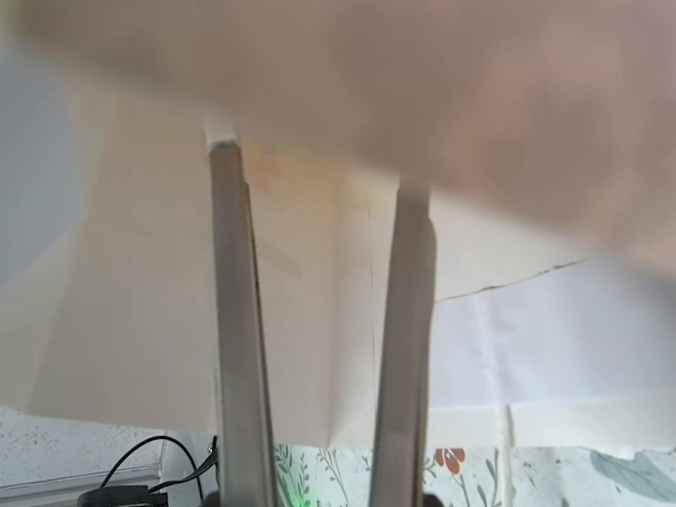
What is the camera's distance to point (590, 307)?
15.3cm

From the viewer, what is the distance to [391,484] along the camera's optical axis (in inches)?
3.13

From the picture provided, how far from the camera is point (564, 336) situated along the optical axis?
16.0 centimetres

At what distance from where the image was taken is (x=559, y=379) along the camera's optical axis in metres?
0.160

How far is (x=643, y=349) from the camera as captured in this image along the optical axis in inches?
5.48

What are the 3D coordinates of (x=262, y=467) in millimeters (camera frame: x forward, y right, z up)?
(76, -13, -34)

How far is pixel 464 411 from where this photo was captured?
0.636 ft

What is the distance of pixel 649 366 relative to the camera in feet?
0.451

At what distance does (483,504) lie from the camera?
0.597 ft

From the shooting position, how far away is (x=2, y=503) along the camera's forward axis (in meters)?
0.549

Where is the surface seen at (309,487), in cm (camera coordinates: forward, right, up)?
(29.6, -1.9, -14.3)

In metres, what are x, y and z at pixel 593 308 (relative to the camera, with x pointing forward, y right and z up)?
(0.153, 0.084, -0.017)
